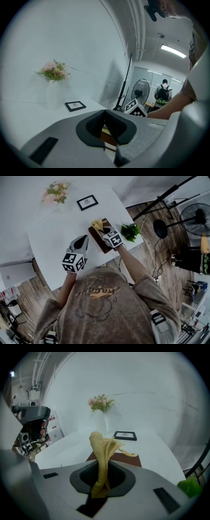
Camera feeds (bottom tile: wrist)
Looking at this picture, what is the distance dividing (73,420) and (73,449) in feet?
1.769

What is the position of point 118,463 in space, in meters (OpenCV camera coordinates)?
(0.025, 0.053, 0.084)

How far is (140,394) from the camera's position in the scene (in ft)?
0.815

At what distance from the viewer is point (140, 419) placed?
0.327 metres

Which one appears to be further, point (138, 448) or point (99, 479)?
point (138, 448)

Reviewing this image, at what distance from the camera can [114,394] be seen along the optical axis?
0.323 meters

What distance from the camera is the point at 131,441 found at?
28.2cm

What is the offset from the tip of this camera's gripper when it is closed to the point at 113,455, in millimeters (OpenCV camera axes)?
(36, 11, 43)

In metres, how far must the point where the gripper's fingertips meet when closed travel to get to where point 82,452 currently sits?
0.188

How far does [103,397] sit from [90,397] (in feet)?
0.575

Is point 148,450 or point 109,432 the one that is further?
point 109,432

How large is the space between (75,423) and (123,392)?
27.28 inches

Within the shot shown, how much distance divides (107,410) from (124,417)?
0.506 ft

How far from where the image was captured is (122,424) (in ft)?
1.320

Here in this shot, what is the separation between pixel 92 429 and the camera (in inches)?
22.10

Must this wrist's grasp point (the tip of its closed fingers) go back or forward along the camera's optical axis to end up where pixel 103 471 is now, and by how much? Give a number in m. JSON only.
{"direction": "back", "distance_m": 0.021}

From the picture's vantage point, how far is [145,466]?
13.2cm

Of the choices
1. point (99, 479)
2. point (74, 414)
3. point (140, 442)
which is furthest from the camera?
point (74, 414)

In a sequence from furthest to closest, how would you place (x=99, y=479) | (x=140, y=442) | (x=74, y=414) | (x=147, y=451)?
(x=74, y=414) > (x=140, y=442) > (x=147, y=451) > (x=99, y=479)

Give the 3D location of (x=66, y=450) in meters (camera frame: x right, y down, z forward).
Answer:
(-0.263, 0.103, 0.281)

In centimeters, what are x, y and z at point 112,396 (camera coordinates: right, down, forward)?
(6.2, -30.8, 33.6)

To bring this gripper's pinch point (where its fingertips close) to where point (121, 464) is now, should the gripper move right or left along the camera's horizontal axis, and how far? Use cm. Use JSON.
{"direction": "right", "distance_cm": 3.7}

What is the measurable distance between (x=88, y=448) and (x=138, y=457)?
25.4 centimetres

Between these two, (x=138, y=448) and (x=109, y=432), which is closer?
(x=138, y=448)

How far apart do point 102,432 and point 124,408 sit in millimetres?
260

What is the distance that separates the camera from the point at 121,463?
8.1 centimetres

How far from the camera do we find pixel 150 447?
0.678ft
